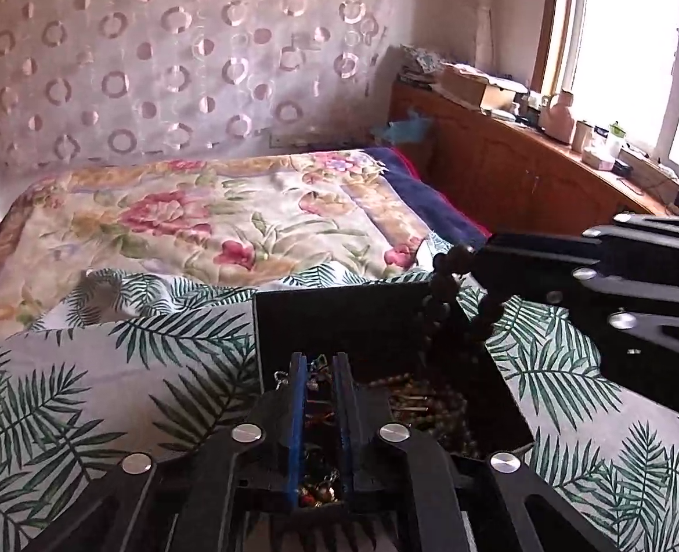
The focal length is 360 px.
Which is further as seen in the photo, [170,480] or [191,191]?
[191,191]

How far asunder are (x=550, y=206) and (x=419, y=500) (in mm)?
1492

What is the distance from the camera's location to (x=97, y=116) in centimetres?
140.9

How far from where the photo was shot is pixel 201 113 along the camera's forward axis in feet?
5.501

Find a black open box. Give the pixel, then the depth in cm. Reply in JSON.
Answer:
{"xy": [337, 313], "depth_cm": 22.5}

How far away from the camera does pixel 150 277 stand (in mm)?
623

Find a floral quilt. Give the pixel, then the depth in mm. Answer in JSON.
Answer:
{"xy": [216, 223], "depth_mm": 898}

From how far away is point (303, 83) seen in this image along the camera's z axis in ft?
5.861

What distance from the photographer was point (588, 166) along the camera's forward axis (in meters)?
1.070

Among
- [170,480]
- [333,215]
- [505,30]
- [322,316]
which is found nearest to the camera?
[170,480]

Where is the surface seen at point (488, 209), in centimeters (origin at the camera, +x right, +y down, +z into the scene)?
(70.7, -31.2, 156.1)

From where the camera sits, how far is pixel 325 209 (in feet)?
3.347

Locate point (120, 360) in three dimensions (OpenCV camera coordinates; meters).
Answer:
(-0.157, 0.061, 0.217)

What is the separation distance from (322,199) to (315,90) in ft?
3.686

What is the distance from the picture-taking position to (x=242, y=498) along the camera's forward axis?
0.064m

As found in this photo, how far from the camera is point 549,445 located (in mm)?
203

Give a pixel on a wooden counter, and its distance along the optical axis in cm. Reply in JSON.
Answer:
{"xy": [552, 158], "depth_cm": 118.3}

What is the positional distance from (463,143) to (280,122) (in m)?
1.022

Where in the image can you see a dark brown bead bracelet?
[454,298]

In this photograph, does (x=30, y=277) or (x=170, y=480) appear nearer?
(x=170, y=480)

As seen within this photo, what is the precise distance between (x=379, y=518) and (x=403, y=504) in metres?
0.131
